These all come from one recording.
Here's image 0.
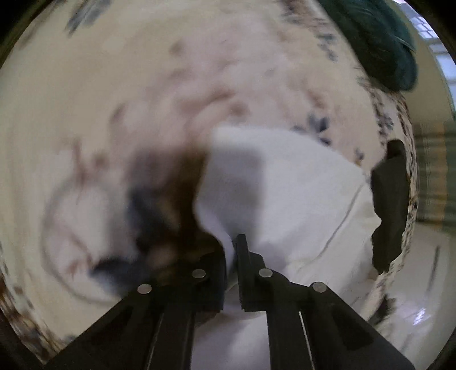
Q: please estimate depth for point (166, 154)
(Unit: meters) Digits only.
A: 0.080
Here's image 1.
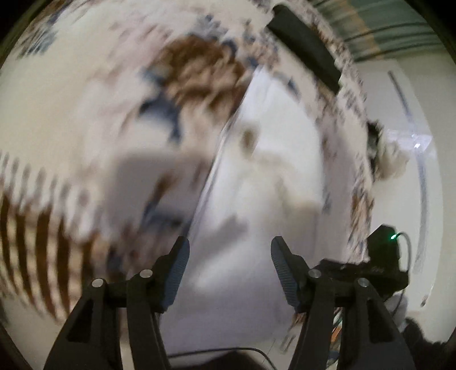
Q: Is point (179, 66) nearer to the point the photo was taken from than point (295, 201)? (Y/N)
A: Y
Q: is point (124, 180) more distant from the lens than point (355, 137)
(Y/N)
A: N
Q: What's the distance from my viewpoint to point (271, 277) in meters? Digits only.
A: 0.256
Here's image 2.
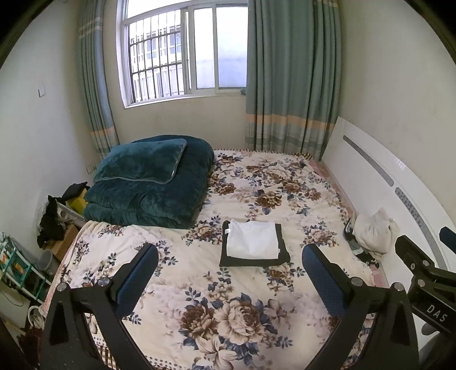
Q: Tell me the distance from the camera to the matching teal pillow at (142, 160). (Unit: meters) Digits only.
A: 1.017
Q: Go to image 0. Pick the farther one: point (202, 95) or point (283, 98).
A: point (283, 98)
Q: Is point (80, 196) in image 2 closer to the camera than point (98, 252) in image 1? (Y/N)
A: N
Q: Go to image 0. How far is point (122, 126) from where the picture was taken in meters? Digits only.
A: 0.065
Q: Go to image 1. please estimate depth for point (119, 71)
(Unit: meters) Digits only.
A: 0.125
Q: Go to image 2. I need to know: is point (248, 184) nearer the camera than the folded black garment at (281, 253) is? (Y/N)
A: N
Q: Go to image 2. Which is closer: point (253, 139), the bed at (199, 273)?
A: bed at (199, 273)
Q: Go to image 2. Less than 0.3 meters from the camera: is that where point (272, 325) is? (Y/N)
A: N
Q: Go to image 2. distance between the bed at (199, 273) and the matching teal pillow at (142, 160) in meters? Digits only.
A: 0.784
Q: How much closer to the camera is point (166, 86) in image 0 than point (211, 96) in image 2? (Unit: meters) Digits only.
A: 1.441
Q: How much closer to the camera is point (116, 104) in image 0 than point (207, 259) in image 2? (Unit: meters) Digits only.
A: 0.674
